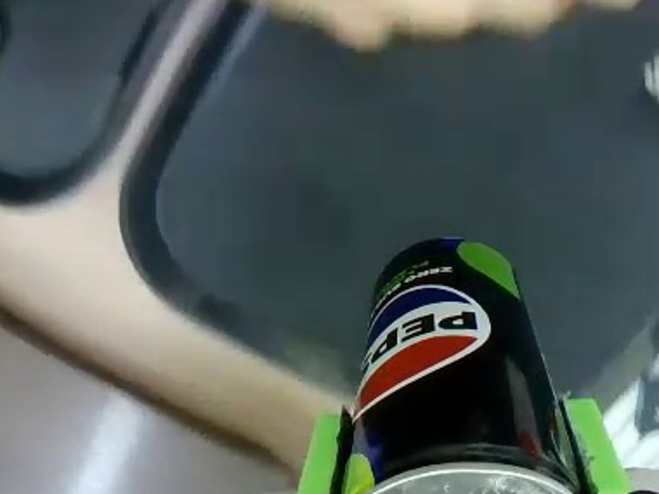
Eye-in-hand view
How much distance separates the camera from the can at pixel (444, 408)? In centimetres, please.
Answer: 12.8cm from the camera.
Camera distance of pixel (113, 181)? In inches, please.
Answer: It's roughly 10.4in from the lens.
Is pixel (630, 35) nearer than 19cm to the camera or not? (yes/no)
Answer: no
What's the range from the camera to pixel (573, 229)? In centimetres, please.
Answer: Approximately 28.7cm.
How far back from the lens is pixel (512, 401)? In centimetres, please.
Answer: Roughly 13.1cm from the viewpoint.
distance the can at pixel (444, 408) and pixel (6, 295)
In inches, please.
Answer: Just about 9.6in.
